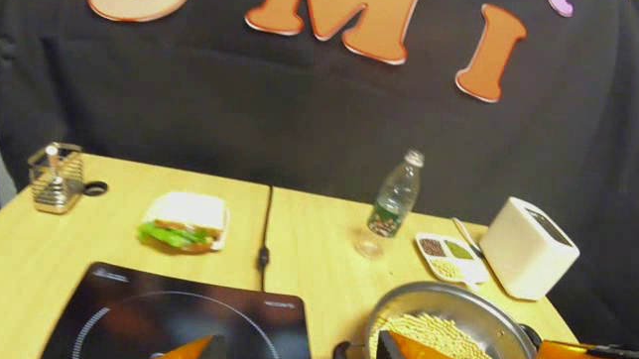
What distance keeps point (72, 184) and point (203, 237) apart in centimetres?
27.3

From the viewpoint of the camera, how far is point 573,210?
86.1 cm

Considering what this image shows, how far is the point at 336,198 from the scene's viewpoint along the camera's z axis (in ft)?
2.502

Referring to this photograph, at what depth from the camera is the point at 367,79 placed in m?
0.636

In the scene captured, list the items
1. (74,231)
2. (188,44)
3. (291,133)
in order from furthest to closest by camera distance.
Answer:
(291,133) > (188,44) > (74,231)

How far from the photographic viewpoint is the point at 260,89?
0.616 metres

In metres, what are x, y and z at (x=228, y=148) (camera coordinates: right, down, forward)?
(-0.197, -0.080, 0.671)

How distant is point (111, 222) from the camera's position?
426 mm

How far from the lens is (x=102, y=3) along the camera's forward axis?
46.5 centimetres

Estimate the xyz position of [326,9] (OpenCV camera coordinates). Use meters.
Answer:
(0.020, -0.383, 0.545)

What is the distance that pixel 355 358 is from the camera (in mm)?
322

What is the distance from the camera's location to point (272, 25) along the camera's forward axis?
21.69 inches

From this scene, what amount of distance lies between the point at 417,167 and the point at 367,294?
253mm

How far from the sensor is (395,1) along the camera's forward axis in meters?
0.550

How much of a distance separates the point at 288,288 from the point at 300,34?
0.523 m

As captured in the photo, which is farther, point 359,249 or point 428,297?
point 359,249

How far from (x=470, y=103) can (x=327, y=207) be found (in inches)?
17.65

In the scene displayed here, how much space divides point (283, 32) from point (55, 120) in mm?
601

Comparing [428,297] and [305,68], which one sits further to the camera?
[305,68]

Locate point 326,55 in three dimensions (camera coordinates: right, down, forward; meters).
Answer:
(0.018, -0.286, 0.597)

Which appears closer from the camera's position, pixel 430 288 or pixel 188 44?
pixel 430 288

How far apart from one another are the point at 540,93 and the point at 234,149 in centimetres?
81.0

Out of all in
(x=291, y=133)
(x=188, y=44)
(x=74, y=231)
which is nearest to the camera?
(x=74, y=231)
